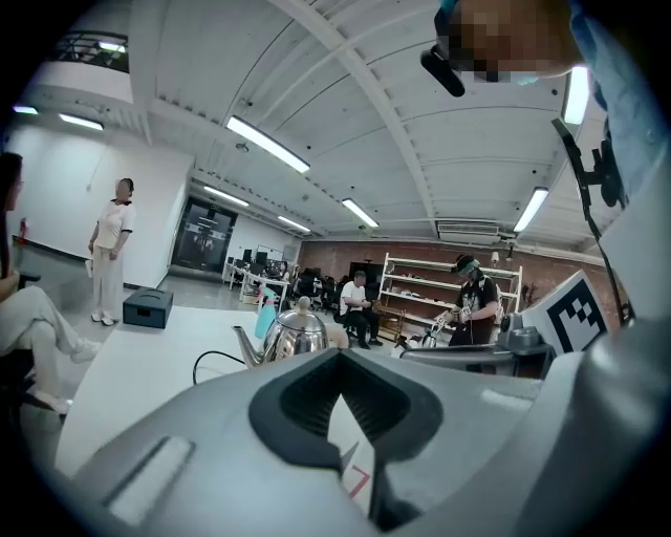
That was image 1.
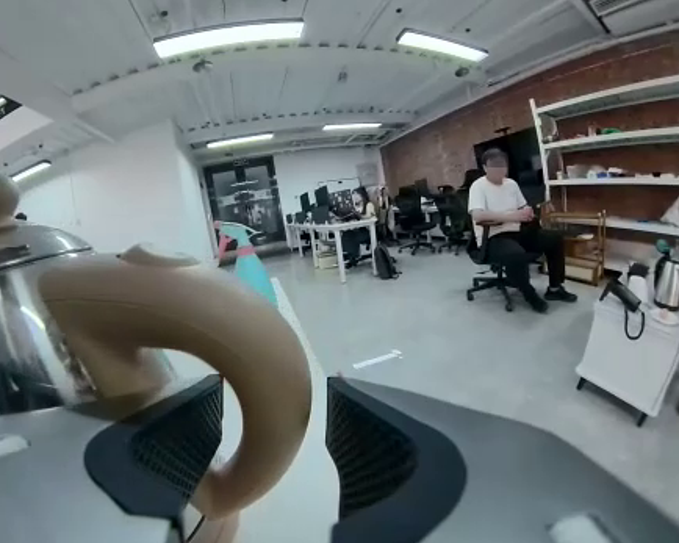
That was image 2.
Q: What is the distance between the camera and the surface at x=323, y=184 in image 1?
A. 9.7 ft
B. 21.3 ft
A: A
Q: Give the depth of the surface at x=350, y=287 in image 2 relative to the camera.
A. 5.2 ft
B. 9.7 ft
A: B
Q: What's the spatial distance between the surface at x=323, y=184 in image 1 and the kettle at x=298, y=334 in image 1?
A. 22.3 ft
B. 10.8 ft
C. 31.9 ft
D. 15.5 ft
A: B
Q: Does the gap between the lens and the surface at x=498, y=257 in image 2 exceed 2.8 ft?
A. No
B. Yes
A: B
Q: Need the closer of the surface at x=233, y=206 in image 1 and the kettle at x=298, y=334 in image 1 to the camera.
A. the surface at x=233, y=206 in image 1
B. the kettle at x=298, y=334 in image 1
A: B
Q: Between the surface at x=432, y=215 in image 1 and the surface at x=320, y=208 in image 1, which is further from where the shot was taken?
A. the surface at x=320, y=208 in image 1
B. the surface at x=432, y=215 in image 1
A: A
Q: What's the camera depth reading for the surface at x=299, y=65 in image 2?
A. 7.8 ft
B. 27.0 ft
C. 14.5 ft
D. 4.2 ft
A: A
